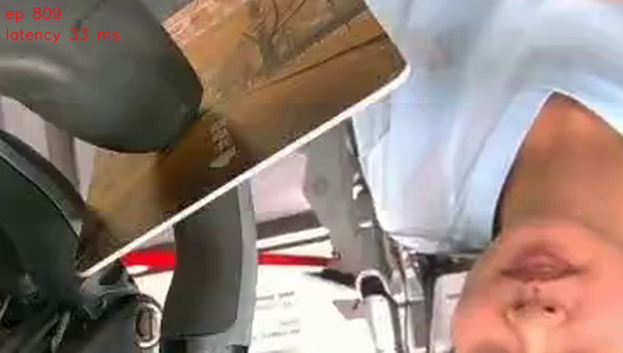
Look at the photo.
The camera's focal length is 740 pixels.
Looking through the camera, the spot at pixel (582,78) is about 26.2 inches away.
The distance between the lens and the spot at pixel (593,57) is 26.0 inches.
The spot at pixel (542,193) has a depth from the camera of 26.7 inches.
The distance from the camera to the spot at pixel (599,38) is 25.9 inches.
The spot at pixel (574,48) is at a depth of 26.2 inches.
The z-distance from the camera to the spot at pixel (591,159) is 26.2 inches.
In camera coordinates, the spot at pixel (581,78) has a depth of 26.2 inches.
